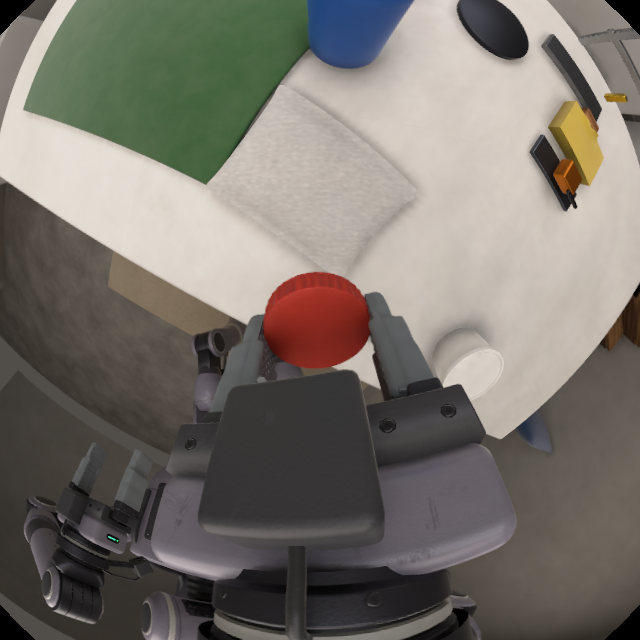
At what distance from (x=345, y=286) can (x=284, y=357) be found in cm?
5.7

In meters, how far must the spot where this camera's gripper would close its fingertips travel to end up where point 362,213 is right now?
0.189

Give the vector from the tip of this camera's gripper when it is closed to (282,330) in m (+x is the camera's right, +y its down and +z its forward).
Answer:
(-0.019, 0.004, -0.020)

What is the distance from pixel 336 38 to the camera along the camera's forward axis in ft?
0.451

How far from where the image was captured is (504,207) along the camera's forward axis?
0.980 ft

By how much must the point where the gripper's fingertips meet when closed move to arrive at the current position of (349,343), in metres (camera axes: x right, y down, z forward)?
(0.018, 0.012, -0.010)

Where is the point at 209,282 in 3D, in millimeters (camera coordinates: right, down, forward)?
(-165, -56, 359)

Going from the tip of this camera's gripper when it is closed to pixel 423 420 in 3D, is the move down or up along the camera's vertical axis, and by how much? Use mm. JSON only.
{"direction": "down", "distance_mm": 26}

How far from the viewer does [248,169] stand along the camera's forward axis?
256 mm

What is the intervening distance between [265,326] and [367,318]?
5.5 cm

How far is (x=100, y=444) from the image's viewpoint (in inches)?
82.75

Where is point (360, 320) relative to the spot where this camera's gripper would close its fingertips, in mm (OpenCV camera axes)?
(23, -1, -21)

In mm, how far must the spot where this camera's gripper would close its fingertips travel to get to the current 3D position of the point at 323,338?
17

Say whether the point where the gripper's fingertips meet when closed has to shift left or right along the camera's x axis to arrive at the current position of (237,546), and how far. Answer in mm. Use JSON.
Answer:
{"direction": "left", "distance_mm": 18}

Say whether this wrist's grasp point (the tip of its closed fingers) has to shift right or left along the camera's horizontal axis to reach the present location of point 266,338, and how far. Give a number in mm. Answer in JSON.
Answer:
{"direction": "left", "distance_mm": 29}

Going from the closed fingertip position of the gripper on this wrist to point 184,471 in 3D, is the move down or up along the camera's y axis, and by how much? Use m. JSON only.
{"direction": "down", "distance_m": 0.044}

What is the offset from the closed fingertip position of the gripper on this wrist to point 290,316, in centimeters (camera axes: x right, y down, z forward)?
(-1.4, -0.3, -2.5)

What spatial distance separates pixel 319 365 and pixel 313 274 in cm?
5.8

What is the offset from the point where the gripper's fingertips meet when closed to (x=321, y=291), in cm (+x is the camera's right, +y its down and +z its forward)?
(0.2, -1.5, -3.4)

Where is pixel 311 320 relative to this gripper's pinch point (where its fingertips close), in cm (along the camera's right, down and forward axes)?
(-0.4, -0.1, -2.3)
